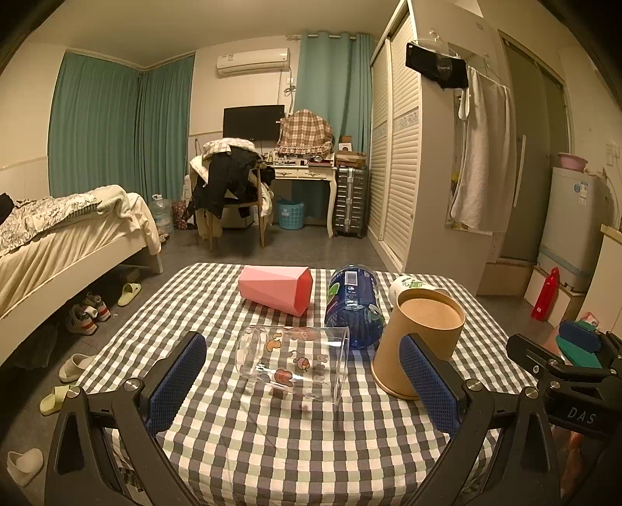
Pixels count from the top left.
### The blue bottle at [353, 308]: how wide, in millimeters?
58

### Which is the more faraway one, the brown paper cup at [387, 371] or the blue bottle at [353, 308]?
blue bottle

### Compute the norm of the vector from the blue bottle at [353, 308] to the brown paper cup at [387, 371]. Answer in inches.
3.0

